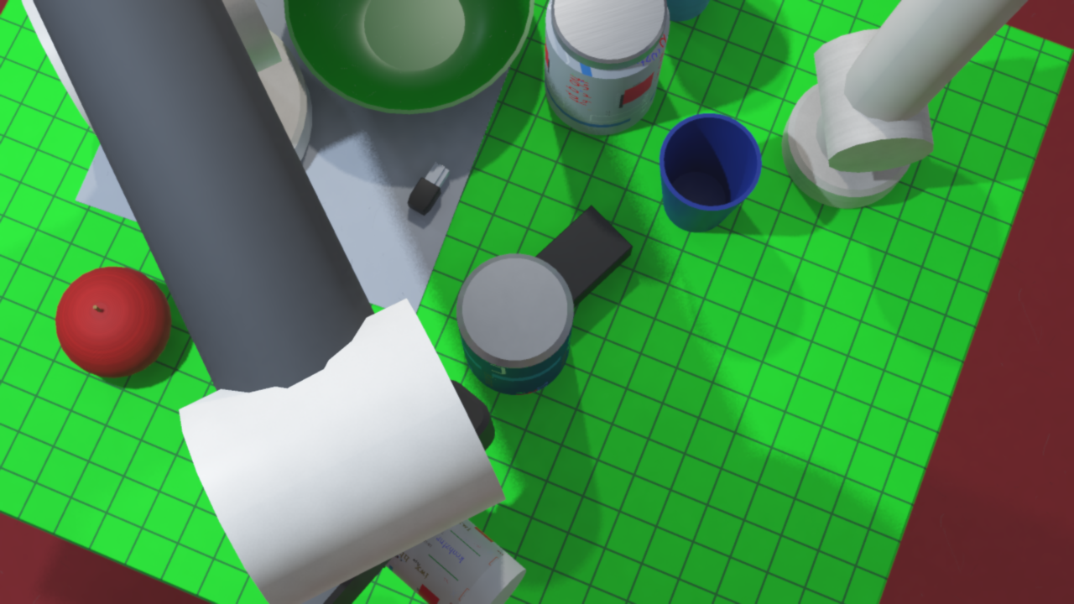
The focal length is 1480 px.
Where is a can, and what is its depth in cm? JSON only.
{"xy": [515, 323], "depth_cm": 92.6}
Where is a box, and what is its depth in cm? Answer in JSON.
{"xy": [586, 252], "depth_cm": 102.4}
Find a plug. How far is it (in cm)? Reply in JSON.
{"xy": [428, 190], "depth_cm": 104.5}
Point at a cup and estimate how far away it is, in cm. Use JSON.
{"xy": [707, 170], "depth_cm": 105.5}
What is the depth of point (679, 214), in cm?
101.1
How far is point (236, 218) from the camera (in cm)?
68.8
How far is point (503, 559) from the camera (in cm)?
89.8
